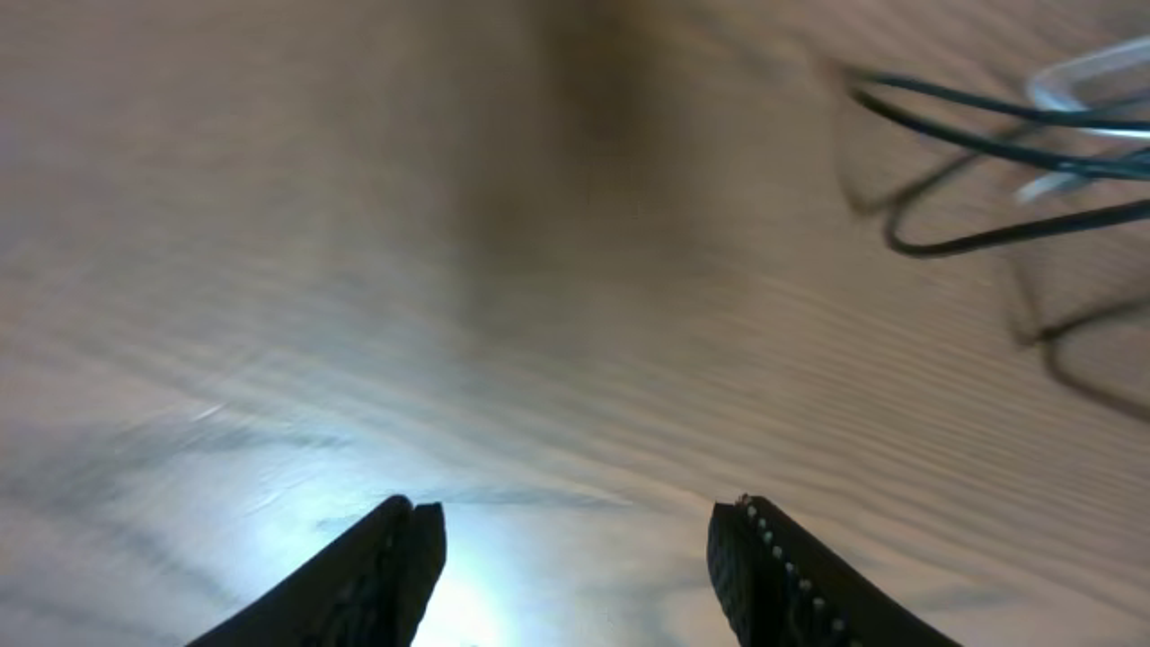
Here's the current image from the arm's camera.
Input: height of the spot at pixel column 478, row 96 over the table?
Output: 0.0 cm
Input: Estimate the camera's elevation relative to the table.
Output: 21.8 cm
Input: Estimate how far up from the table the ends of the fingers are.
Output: 12.6 cm
